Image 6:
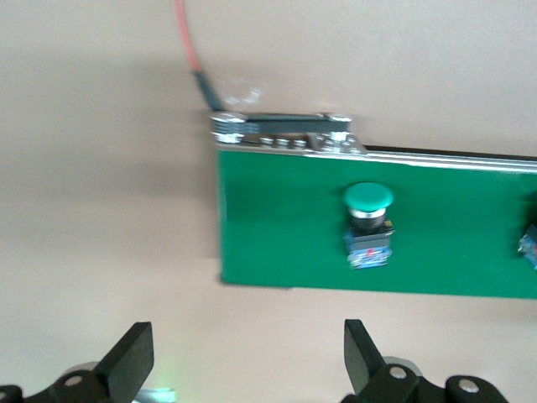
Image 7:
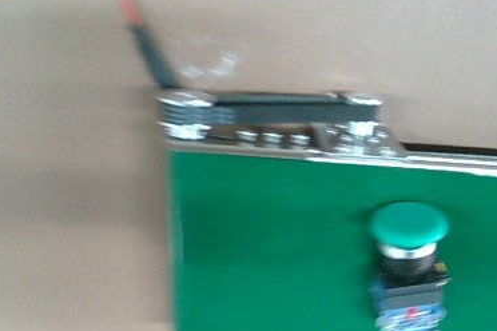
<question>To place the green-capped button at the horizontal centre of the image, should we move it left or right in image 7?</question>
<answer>left</answer>
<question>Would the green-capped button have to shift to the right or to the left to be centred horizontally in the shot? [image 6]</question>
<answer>left</answer>
